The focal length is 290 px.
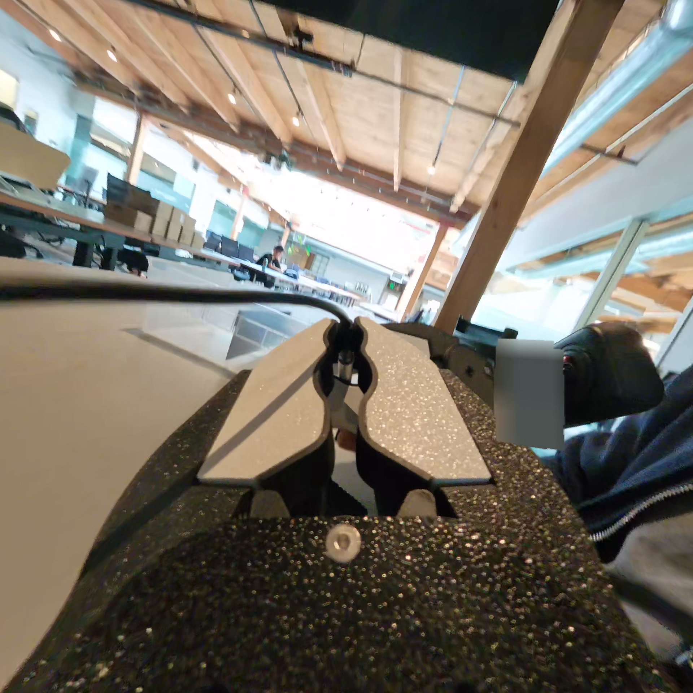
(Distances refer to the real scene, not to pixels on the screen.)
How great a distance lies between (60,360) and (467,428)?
0.359m

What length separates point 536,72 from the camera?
8.064ft

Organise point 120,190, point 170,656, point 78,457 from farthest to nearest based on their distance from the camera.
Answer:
point 120,190
point 78,457
point 170,656

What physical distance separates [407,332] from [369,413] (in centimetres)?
12.4

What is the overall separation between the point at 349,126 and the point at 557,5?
155.93 inches

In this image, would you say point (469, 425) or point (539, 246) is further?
point (539, 246)

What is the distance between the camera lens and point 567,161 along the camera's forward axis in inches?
146.33

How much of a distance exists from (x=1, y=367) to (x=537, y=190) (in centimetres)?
602.3

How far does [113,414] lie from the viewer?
0.763ft

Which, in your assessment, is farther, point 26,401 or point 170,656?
point 26,401

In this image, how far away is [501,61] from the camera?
1656 mm

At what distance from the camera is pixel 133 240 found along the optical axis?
211.0cm

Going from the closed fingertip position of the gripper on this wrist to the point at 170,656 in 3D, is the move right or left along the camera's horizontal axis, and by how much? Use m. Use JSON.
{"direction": "left", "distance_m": 0.022}

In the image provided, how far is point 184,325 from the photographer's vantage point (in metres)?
0.393

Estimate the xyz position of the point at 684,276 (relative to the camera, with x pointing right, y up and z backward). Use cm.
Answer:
(468.9, 97.3, -402.9)

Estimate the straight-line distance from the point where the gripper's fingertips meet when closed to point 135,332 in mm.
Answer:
385

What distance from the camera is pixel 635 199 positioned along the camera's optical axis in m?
2.552

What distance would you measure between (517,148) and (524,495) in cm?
201.9

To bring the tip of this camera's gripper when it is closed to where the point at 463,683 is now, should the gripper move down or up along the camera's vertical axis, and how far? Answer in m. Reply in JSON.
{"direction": "down", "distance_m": 0.054}

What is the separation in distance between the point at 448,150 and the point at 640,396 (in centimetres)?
552.9

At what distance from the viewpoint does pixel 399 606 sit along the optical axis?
42mm

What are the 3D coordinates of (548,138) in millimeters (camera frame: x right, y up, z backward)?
(1044, 1076, -1503)

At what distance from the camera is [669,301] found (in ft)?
13.818

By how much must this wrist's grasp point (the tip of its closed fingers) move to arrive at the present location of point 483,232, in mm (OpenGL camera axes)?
(762, 622, -1469)

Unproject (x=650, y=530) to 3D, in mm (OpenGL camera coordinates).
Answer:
(218, -132, -208)

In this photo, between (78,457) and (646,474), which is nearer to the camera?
(78,457)

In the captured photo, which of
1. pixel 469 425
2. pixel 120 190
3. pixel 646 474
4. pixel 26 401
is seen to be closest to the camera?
pixel 469 425
